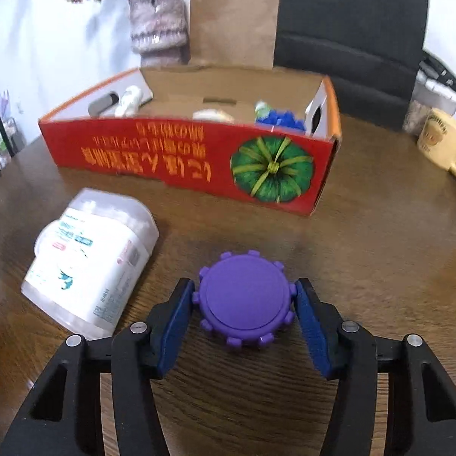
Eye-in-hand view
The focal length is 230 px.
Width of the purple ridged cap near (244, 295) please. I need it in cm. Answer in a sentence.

The real width of the purple ridged cap near (244, 295) is roughly 4.8 cm.

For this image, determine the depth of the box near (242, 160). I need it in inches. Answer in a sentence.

The camera sees the box near (242, 160) at a depth of 6.1 in.

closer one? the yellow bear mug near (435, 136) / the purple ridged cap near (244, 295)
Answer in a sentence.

Comparing the yellow bear mug near (435, 136) with the purple ridged cap near (244, 295), the nearer to the camera is the purple ridged cap.

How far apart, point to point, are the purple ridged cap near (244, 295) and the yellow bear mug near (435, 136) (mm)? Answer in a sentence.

Measured point to point, the purple ridged cap near (244, 295) and the yellow bear mug near (435, 136) are 377 mm apart.

